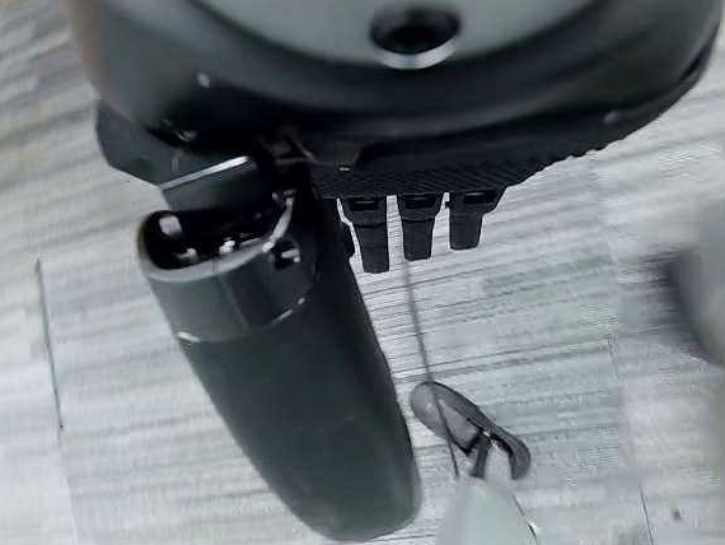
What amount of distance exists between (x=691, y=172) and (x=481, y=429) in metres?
0.452

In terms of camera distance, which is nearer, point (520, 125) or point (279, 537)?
point (520, 125)

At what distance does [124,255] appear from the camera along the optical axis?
704 mm

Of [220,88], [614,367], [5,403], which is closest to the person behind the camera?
[220,88]

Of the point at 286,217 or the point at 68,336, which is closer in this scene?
the point at 286,217

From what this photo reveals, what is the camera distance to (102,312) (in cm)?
71.1

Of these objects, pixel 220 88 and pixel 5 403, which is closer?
pixel 220 88

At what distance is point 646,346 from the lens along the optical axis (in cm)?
51.8

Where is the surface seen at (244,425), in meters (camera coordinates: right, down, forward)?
(-0.020, 0.026, 0.063)

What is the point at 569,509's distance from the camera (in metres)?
0.531

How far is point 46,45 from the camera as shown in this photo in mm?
760

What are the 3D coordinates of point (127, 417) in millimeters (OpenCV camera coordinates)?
(-419, 259, 690)

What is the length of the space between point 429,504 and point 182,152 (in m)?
0.652

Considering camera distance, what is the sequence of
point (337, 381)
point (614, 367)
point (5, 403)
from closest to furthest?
point (337, 381) < point (614, 367) < point (5, 403)

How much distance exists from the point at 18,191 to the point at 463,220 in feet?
3.092

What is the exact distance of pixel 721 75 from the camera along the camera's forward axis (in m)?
0.519

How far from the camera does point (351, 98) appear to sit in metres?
0.046

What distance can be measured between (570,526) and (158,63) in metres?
0.700

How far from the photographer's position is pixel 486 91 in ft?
0.154

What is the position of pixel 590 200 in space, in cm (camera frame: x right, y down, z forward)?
(32.0, -10.0, 54.4)

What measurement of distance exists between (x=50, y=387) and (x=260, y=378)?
90.0 cm

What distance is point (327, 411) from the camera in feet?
0.223

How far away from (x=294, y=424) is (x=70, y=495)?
36.17 inches
